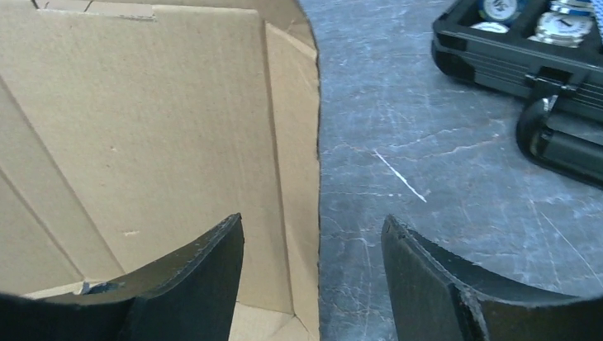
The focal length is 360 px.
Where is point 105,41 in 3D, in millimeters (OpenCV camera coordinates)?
(-75, -49, 141)

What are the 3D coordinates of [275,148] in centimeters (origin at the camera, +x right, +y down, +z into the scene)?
(-1.1, -0.9, 15.3)

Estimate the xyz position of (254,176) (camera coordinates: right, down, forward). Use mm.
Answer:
(-21, 3, 165)

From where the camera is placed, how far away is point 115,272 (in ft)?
0.820

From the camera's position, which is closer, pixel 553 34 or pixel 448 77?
pixel 553 34

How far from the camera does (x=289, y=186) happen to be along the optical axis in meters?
0.160

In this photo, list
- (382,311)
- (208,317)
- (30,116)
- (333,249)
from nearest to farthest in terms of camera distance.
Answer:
(208,317) < (30,116) < (382,311) < (333,249)

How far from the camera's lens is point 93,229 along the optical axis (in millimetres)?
221

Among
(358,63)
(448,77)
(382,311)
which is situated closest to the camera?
(382,311)

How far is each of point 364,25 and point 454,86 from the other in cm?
14.7

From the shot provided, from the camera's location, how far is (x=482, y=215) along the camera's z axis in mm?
257

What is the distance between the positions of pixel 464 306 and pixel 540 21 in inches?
12.60

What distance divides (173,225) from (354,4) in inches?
14.82

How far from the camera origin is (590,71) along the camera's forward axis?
23.5 cm

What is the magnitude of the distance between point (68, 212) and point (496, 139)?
0.313 meters

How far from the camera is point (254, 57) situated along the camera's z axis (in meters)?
0.129

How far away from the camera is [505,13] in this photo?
0.999 feet

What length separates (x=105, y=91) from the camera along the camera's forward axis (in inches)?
6.06

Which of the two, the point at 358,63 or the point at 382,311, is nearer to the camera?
the point at 382,311

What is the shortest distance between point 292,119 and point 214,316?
2.87 inches

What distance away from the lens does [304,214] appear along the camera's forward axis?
0.524ft

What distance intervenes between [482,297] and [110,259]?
0.242 meters

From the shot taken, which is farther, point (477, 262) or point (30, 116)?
point (477, 262)
